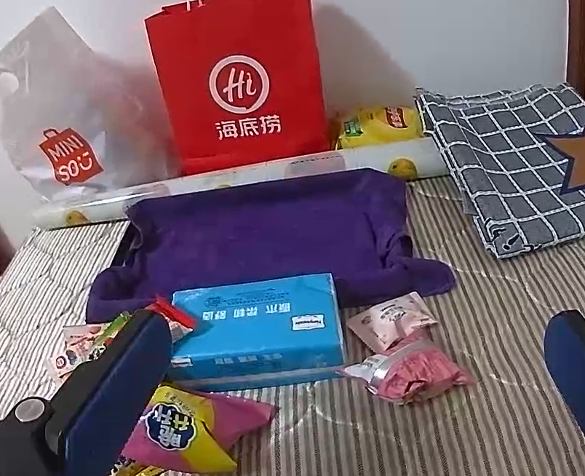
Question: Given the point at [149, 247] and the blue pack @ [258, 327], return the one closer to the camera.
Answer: The blue pack @ [258, 327]

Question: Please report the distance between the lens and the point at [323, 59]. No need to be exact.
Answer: 682mm

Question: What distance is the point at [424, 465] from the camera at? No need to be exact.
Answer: 301mm

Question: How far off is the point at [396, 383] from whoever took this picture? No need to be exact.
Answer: 322mm

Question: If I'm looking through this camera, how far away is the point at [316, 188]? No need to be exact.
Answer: 595mm

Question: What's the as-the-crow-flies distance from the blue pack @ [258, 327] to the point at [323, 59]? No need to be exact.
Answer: 483mm

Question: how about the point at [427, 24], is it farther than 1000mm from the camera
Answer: Nope

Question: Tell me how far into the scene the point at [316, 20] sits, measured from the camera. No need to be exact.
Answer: 646mm

